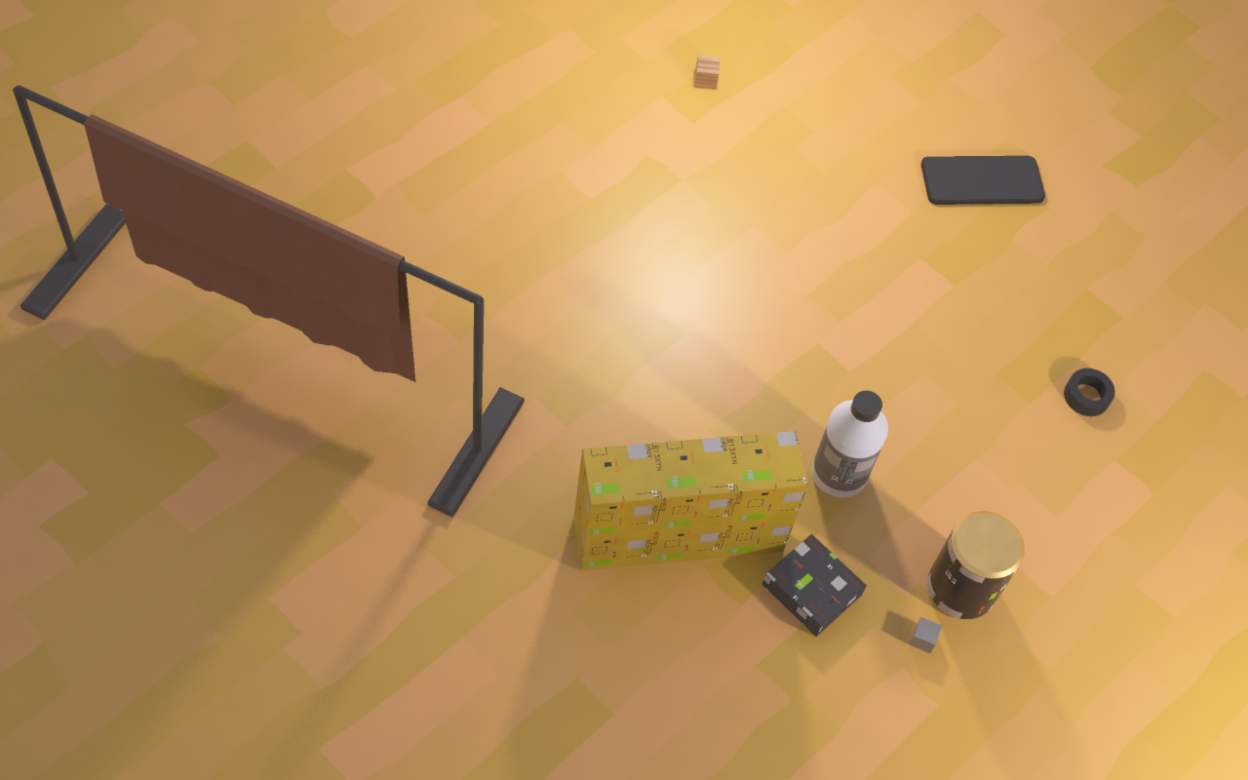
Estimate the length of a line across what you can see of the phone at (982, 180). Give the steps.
Physical size ≈ 14.4 cm
Endpoints: (924, 180), (1040, 180)
Size in the image = 1040 − 924 = 116 px
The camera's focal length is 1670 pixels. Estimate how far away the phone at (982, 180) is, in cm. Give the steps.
Depth = focal length × physical size / size in the image = 1670 × 14.4 / 116 = 207.3 cm
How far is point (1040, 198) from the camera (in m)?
2.020
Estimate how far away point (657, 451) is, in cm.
163.2
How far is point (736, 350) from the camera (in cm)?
188.0
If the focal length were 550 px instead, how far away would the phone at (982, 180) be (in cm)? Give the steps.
Depth = focal length × physical size / size in the image = 550 × 14.4 / 116 = 68.3 cm
